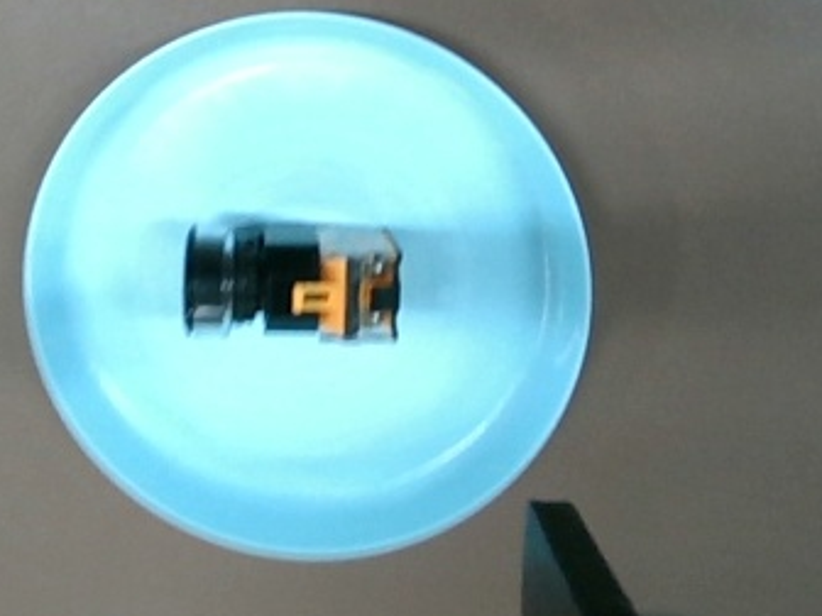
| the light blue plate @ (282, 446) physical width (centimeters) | 18.5 |
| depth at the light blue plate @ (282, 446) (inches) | 13.2 |
